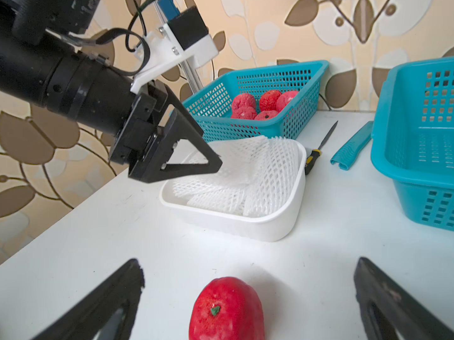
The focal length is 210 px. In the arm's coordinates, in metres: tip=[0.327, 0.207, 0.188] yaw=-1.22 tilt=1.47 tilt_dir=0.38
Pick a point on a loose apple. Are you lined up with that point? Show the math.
Loose apple: at (227, 309)
Where the gripper would land, going straight down: below the image
Offset right in the image: about -0.056 m
Offset up in the image: about 0.039 m
Image right, in the arm's axes = (cos(yaw), sin(yaw)) = (cos(-1.22), sin(-1.22)) = (0.344, -0.939)
Image up, in the arm's axes = (-sin(yaw), cos(yaw)) = (0.939, 0.344)
Move = offset right * image right + offset up * image up = -0.056 * (0.344, -0.939) + 0.039 * (0.939, 0.344) = (0.017, 0.066) m
Target = tip + move = (0.327, 0.207) + (0.017, 0.066) = (0.344, 0.273) m
Distance to move = sqrt(0.017^2 + 0.066^2) = 0.068 m
Lined up (within 0.02 m)? 0.068 >= 0.02, so no
